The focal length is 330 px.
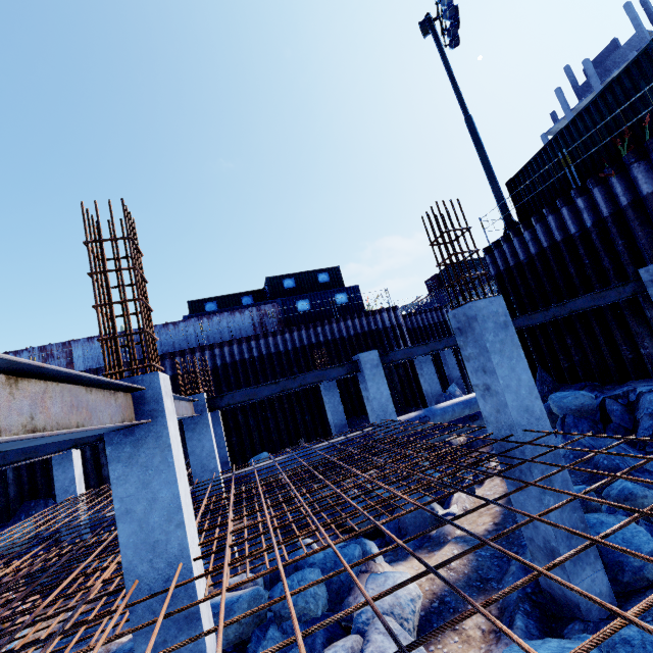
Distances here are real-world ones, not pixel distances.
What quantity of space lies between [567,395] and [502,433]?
6.63 meters

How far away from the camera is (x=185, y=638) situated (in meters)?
3.18

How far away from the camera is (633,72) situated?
9172 millimetres

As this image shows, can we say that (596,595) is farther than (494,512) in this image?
No

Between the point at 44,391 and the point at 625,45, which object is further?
the point at 625,45

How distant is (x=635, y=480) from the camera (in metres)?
2.58

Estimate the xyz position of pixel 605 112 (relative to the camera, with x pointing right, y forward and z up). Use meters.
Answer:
(8.57, 10.03, 6.57)

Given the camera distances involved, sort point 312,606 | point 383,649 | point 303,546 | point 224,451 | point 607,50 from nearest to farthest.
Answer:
1. point 303,546
2. point 383,649
3. point 312,606
4. point 224,451
5. point 607,50

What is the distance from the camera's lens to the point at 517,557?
6.67ft

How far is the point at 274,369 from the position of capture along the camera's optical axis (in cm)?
1858

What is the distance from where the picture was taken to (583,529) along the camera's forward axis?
455cm

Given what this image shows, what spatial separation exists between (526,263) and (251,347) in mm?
13815

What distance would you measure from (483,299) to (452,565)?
5.37 metres

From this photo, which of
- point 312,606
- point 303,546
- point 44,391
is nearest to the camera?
point 44,391

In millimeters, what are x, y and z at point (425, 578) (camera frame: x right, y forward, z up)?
(1967, 6457, -4974)

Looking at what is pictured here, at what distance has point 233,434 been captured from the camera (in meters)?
17.2

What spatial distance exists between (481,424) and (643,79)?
1246 centimetres

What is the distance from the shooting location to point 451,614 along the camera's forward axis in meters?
5.50

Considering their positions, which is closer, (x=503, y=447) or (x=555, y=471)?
(x=555, y=471)

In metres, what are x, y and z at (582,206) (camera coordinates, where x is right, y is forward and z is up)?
(7.86, 10.04, 3.69)

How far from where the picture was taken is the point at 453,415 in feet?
40.1

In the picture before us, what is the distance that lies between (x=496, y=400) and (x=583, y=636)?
263cm

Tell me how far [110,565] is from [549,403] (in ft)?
38.8
